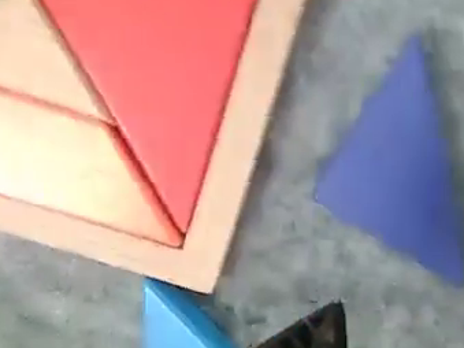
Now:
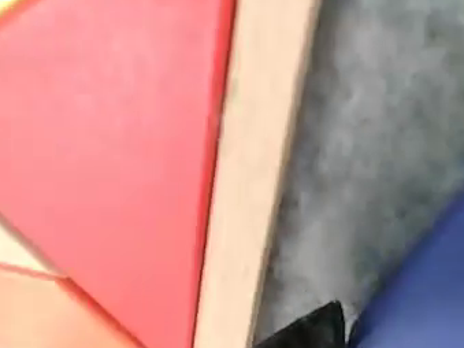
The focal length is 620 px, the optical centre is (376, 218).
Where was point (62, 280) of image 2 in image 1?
[108, 126]
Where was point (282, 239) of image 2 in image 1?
[277, 120]
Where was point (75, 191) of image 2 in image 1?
[141, 44]
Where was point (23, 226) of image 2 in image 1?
[91, 73]
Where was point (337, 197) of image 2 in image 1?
[322, 85]
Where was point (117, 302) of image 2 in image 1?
[147, 149]
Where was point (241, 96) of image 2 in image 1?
out of view
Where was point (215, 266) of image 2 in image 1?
[231, 119]
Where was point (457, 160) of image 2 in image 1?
[407, 56]
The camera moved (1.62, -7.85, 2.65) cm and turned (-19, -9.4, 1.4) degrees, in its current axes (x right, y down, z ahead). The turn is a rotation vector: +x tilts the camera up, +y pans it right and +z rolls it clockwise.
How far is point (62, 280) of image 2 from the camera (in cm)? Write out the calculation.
Match in image 1: (108, 126)
Lens distortion: small
Without the rotation = (108, 126) rotated by (19, 9.4, -1.4) degrees = (196, -85)
Shift in y = -85 - 280 = -365 px
Pixels from centre = -85 - 218 = -303 px
Depth = (focal length * move down - pixels from centre * move ahead) / shift = (620 * (-7.85) - (-303) * 2.65) / (-365) = (-4867 - (-802.95)) / (-365) = -4064.05 / (-365) = 11.1 cm
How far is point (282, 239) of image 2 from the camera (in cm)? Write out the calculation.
Match in image 1: (277, 120)
Lens distortion: small
Without the rotation = (277, 120) rotated by (19, 9.4, -1.4) degrees = (370, -107)
Shift in y = -107 - 239 = -346 px
Pixels from centre = -107 - 218 = -325 px
Depth = (focal length * move down - pixels from centre * move ahead) / shift = (620 * (-7.85) - (-325) * 2.65) / (-346) = (-4867 - (-861.25)) / (-346) = -4005.75 / (-346) = 11.6 cm
